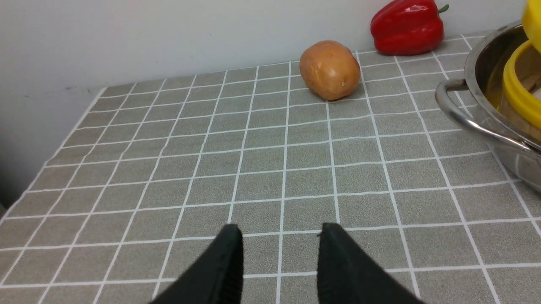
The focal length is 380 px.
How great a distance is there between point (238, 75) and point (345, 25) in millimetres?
159

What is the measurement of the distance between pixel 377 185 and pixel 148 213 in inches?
8.02

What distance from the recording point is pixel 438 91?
0.289 m

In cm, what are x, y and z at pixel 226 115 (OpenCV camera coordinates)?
(-5.4, -4.9, 45.2)

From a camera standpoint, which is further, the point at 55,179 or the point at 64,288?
the point at 55,179

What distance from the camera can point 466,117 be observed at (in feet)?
0.870

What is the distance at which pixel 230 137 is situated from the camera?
41.5 cm

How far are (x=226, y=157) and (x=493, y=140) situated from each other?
236 mm

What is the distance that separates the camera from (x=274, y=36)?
52.3cm

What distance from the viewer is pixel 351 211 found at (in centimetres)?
30.7

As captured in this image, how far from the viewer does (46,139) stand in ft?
2.078

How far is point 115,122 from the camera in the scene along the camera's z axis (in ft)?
1.574

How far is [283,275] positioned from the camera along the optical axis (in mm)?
272

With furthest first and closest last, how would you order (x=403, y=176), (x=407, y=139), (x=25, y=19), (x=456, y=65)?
(x=25, y=19) → (x=456, y=65) → (x=407, y=139) → (x=403, y=176)

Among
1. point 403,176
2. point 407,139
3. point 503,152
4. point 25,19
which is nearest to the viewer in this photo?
point 503,152

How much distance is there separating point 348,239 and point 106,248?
0.898 feet

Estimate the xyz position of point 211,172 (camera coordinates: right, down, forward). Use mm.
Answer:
(-60, 15, 374)

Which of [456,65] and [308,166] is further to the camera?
[456,65]

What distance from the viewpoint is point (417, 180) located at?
1.057 feet

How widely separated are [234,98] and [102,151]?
0.545 ft

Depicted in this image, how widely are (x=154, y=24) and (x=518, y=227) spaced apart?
46.7 centimetres

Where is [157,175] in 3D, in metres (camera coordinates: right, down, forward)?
(-0.115, 0.019, 0.384)
